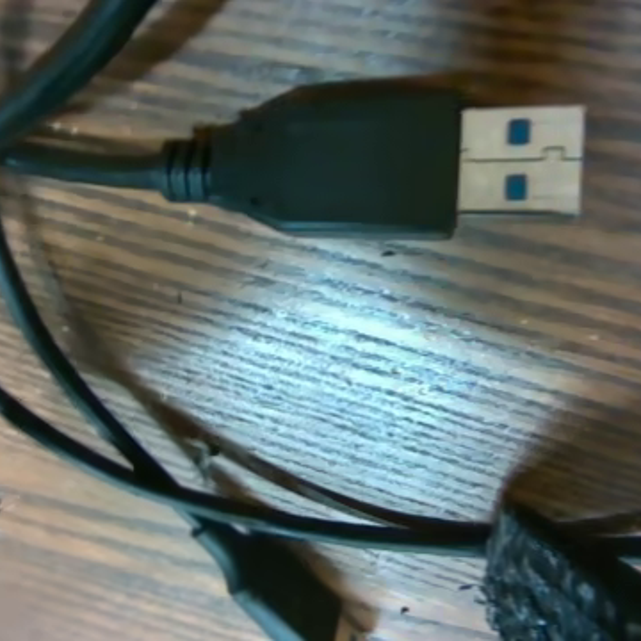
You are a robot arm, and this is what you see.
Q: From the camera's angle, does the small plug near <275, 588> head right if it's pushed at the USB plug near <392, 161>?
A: yes
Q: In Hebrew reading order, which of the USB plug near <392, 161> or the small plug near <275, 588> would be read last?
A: the small plug
